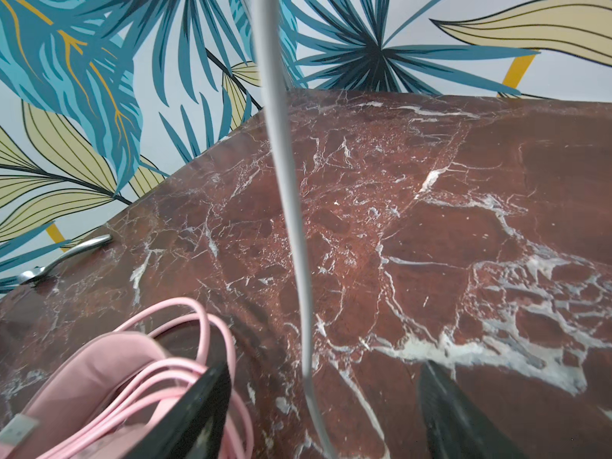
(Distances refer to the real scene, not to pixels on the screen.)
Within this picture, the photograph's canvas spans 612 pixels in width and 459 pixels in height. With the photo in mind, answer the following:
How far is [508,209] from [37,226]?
2.432 feet

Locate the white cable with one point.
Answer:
[290, 222]

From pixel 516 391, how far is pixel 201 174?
506 mm

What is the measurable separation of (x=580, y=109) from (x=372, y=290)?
0.928ft

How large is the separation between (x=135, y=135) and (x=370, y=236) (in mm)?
544

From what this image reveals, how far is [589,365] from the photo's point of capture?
0.437ft

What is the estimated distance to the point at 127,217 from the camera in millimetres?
488

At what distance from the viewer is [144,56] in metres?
0.512

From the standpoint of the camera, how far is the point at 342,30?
18.02 inches

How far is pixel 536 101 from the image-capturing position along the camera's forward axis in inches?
10.97

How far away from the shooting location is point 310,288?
0.742 ft

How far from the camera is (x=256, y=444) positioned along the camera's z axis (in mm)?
174

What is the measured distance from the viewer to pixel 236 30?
1.934 feet

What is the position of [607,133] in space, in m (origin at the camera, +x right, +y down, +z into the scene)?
(0.275, -0.082, 0.217)

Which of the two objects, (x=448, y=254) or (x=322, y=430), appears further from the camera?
(x=448, y=254)

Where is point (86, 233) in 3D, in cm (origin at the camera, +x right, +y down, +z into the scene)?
(-45.0, 0.7, 55.9)

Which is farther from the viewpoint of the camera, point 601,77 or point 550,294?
point 601,77
